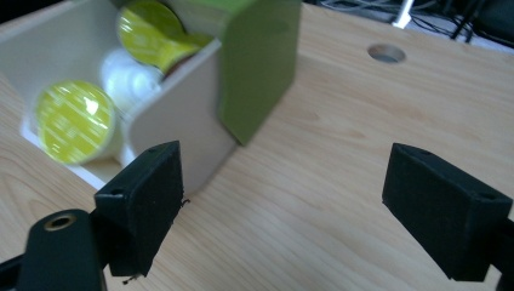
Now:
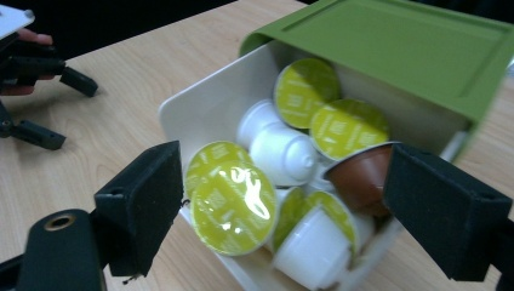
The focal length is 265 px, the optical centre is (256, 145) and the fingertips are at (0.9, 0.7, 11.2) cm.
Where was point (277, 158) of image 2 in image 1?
[123, 85]
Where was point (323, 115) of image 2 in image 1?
[168, 49]
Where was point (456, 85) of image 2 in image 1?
out of view
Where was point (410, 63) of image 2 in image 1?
out of view
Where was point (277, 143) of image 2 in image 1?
[124, 75]
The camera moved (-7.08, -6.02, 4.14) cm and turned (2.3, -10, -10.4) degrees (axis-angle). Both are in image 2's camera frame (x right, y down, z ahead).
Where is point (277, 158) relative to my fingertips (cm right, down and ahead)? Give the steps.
In image 1: (123, 85)
Lens distortion: small
Corrected for the turn = (123, 85) rotated by (-2.3, 10, 10.4) degrees = (188, 82)
Disparity in x = 188 - 277 = -89 px
Pixels from centre = 188 - 256 = -68 px
Depth = (focal length · move right - pixels from centre · move ahead) / disparity = (265 · (-7.08) - (-68) · 4.14) / (-89) = (-1876.2 - (-281.52)) / (-89) = -1594.68 / (-89) = 17.9 cm
Right of the camera = (x - centre x) · depth / focal length = (277 - 256) · 17.9 / 265 = 1.4 cm
Down from the camera = (y - centre y) · depth / focal length = (158 - 145) · 17.9 / 265 = 0.9 cm
From the fingertips = (right, down, depth) - fingertips = (1.4, 0.9, 17.9) - (0.9, 0.7, 11.2) = (0.5, 0.2, 6.7) cm
Is that point where the fingertips would close? no
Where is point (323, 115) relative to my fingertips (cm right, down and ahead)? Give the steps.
In image 1: (168, 49)
Lens distortion: small
Corrected for the turn = (168, 49) rotated by (-2.3, 10, 10.4) degrees = (234, 54)
Disparity in x = 234 - 323 = -89 px
Pixels from centre = 234 - 256 = -22 px
Depth = (focal length · move right - pixels from centre · move ahead) / disparity = (265 · (-7.08) - (-22) · 4.14) / (-89) = (-1876.2 - (-91.08)) / (-89) = -1785.12 / (-89) = 20.1 cm
Right of the camera = (x - centre x) · depth / focal length = (323 - 256) · 20.1 / 265 = 5.1 cm
Down from the camera = (y - centre y) · depth / focal length = (115 - 145) · 20.1 / 265 = -2.3 cm
From the fingertips = (right, down, depth) - fingertips = (5.1, -2.3, 20.1) - (0.9, 0.7, 11.2) = (4.2, -3.0, 8.9) cm
Is that point where the fingertips would close? no
